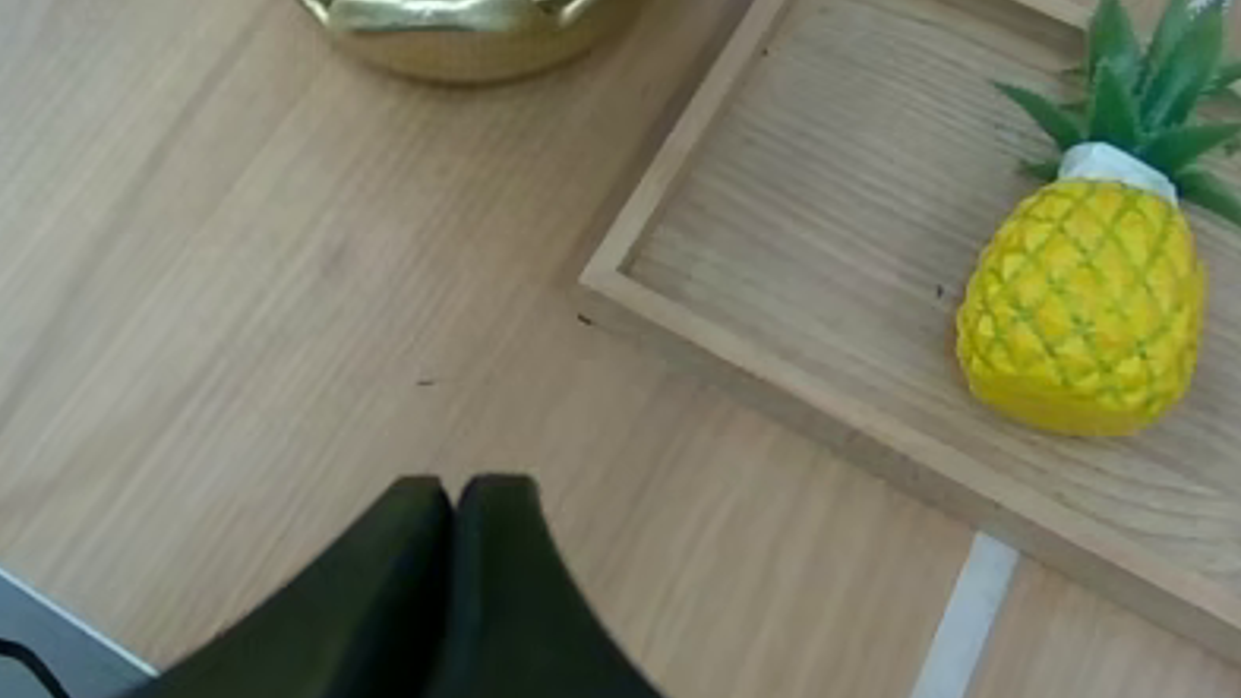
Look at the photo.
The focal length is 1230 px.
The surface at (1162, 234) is 2.5 in above the table.
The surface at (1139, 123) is 2.3 in above the table.
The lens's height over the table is 13.3 in.
